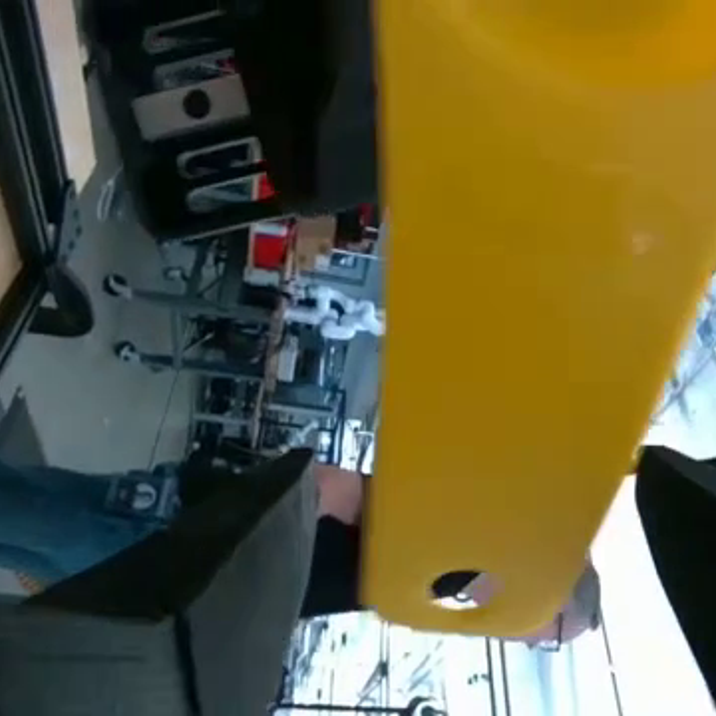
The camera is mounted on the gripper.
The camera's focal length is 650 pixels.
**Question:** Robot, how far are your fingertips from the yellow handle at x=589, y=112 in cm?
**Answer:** 6.6 centimeters

